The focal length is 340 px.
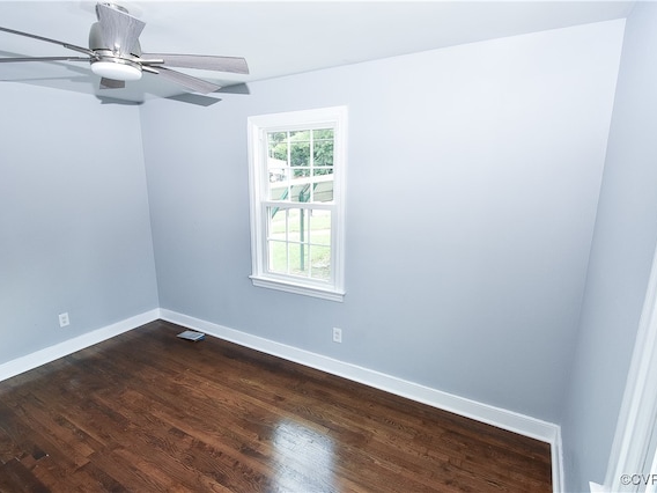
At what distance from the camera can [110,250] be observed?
3273 millimetres

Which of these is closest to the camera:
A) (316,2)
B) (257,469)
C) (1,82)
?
(316,2)

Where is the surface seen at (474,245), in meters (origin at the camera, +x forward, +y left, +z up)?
(2.11, -0.90, 0.00)

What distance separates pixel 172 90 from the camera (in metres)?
2.88

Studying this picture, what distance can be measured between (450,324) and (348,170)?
126cm

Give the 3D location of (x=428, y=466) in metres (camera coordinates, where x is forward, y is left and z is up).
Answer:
(1.91, -0.56, -1.24)

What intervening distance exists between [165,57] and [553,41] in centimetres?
188

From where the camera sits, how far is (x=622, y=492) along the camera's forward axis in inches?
41.6

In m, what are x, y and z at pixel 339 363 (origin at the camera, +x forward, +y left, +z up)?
(2.78, -0.09, -0.96)

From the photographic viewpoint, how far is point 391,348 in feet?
8.28

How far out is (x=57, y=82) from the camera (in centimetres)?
257

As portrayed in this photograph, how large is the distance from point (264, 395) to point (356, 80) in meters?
2.34

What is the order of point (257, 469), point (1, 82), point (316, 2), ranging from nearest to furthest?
point (316, 2)
point (257, 469)
point (1, 82)

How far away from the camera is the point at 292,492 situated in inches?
68.6

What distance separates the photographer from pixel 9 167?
2559mm

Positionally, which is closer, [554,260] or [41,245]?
[554,260]

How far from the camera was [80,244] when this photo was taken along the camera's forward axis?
305cm

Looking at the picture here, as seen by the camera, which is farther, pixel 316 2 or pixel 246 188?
pixel 246 188

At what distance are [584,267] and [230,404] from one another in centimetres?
239

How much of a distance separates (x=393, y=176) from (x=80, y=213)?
2.79 meters

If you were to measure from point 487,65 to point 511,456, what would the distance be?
2.25 meters

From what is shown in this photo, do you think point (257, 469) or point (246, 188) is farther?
point (246, 188)

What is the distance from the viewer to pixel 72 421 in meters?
2.21
